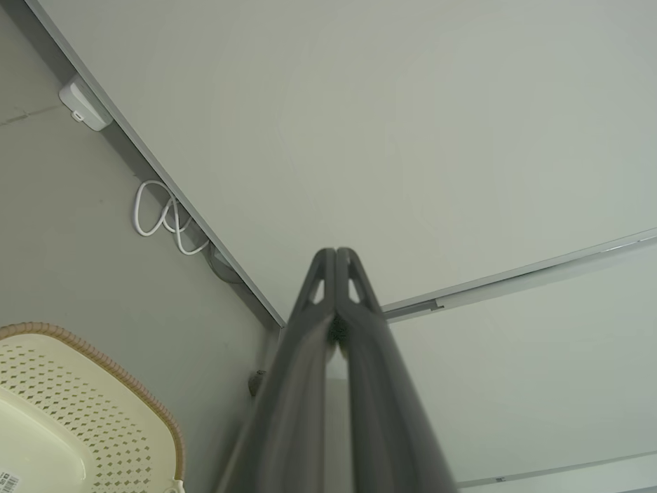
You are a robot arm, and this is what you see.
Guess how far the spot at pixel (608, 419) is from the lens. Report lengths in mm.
1137
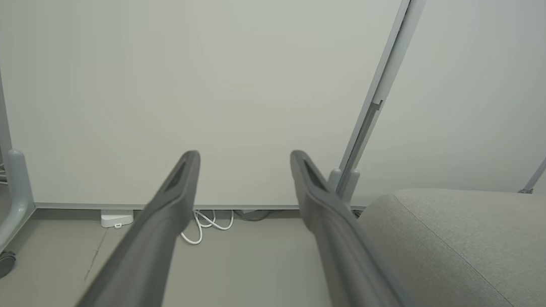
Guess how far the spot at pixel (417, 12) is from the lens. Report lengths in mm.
702
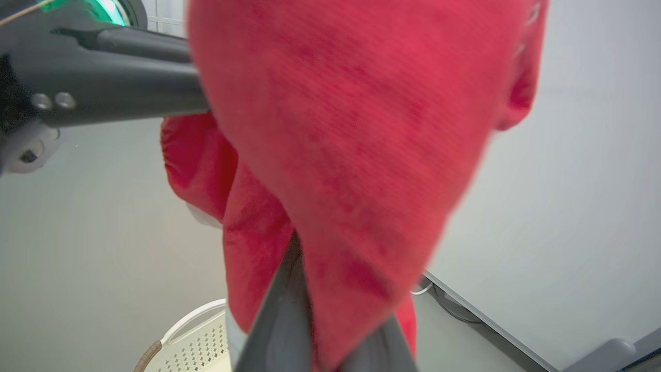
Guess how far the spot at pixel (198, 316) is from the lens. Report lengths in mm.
427
